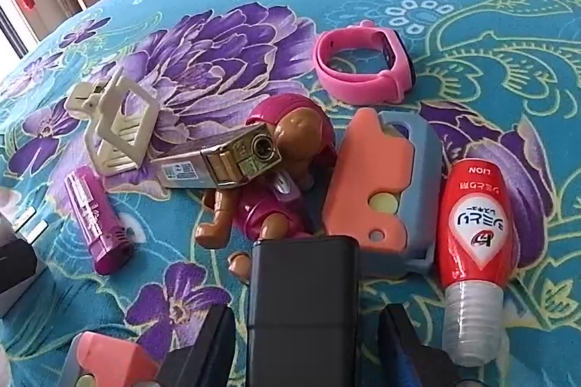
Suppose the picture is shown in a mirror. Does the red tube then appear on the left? yes
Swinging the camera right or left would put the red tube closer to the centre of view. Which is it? right
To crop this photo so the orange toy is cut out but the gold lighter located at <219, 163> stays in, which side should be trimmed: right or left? right
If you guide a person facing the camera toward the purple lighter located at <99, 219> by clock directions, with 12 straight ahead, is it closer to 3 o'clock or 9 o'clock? 3 o'clock
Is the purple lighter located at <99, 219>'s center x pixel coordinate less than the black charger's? yes
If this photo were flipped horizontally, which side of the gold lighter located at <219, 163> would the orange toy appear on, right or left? left
